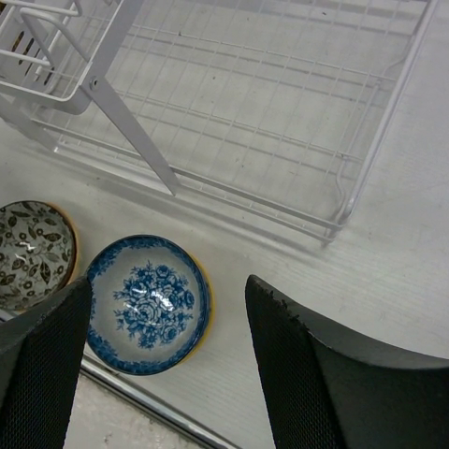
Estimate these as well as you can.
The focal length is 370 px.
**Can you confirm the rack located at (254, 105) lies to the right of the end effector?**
Yes

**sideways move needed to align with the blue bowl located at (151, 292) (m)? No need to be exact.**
Left 0.02 metres

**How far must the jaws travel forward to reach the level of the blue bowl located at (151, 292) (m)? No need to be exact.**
Around 0.11 metres

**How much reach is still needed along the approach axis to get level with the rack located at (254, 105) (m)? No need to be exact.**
Around 0.30 metres

